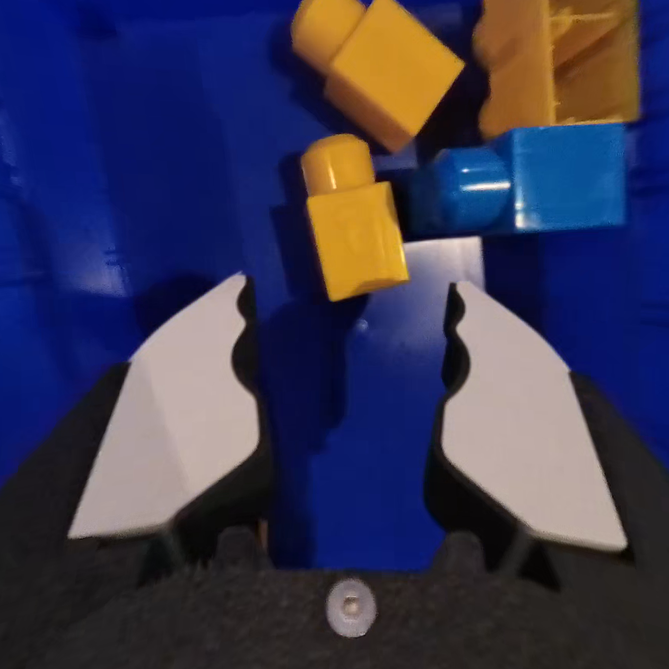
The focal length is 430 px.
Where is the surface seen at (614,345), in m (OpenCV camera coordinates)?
(0.112, 0.004, 0.165)

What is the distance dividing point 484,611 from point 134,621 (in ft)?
0.130

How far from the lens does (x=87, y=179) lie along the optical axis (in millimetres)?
161

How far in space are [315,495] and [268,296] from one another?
0.098 meters

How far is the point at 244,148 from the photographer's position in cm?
17.5

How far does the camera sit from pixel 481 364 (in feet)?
0.298

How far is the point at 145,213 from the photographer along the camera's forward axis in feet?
0.577

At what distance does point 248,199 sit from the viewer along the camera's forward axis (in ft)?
0.587

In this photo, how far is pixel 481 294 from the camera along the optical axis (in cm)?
11.4

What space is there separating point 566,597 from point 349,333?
0.147m

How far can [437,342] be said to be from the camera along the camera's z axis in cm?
20.1

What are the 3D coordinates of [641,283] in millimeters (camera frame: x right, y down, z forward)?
(111, -19, 147)

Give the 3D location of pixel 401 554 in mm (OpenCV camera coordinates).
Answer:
(35, 111, 222)

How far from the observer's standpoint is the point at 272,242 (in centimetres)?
18.3

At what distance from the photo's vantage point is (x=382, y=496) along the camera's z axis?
21.4 centimetres
